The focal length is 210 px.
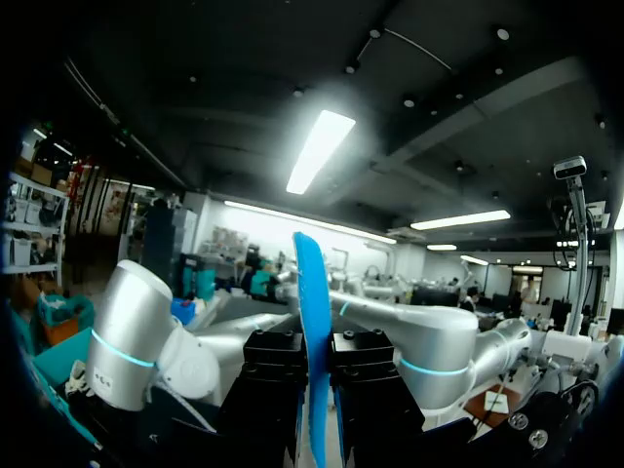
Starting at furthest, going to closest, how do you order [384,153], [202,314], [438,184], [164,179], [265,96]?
[164,179]
[438,184]
[384,153]
[265,96]
[202,314]

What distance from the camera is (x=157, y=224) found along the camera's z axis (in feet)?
4.388

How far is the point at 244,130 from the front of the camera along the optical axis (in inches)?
114.95

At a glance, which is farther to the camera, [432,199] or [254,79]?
[432,199]

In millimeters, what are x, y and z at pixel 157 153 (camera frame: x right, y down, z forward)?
(-3191, -1720, 2898)

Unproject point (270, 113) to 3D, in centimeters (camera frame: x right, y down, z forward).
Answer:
(-65.4, -174.2, 240.5)

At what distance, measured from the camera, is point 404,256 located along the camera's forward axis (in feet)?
19.096

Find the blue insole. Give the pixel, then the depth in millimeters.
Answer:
[312, 323], 91 millimeters

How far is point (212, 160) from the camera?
428.6 cm

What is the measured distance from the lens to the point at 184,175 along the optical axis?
13.721ft

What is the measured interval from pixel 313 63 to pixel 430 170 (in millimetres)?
2380

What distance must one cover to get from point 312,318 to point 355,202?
5.461 m

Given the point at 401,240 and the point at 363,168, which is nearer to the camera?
the point at 363,168

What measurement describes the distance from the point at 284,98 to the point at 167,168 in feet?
10.532

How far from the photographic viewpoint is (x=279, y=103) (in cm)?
227.4

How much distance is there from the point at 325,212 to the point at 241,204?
2.378 meters

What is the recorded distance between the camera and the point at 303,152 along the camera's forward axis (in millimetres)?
2076

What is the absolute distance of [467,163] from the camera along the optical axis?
241.3 cm
